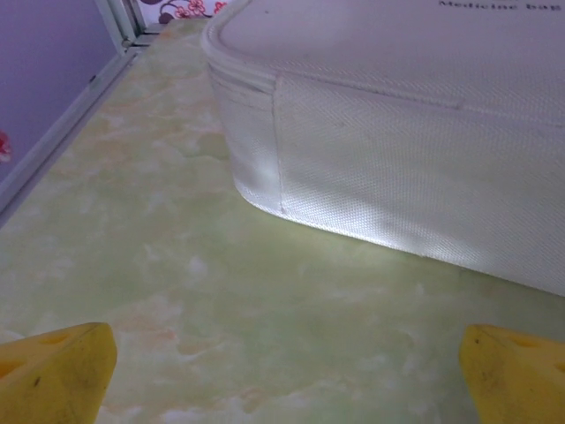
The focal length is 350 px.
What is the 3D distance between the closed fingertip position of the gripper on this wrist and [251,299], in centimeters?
8.2

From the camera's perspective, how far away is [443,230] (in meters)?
0.16

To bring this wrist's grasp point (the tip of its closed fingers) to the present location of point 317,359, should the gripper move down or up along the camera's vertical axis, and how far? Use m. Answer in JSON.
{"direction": "down", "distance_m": 0.036}

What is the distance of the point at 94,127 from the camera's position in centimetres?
27.6

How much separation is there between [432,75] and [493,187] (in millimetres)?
48

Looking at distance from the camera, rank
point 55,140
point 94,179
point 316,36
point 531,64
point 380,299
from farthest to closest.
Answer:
point 55,140, point 94,179, point 380,299, point 316,36, point 531,64

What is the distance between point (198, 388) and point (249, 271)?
0.06 metres

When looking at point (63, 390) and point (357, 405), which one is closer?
point (63, 390)

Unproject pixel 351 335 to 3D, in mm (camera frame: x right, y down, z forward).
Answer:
(32, 57, 160)

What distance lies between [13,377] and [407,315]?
149mm

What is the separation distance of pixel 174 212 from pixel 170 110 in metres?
0.11

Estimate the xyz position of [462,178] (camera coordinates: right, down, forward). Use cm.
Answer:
(6.9, -1.3, 13.3)

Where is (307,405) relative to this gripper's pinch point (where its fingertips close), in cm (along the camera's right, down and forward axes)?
(0.9, 5.0, 4.8)

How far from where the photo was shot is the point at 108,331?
0.305 feet

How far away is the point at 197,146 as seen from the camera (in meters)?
0.25

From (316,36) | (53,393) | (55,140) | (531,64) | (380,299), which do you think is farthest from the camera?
(55,140)

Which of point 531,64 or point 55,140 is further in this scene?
point 55,140

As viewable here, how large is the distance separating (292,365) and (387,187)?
0.291ft

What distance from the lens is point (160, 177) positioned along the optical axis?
0.769ft

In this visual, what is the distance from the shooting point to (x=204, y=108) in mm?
281

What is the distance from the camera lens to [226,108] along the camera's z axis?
0.16m

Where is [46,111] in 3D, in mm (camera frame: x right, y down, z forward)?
(-227, -96, 330)

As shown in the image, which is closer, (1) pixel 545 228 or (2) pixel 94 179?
(1) pixel 545 228

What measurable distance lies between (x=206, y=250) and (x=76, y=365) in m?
0.12

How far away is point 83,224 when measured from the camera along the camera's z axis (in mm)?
212

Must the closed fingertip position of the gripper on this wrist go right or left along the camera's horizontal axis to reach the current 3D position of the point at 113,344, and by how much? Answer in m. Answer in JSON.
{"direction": "left", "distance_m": 0.048}

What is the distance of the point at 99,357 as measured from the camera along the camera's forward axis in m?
0.09
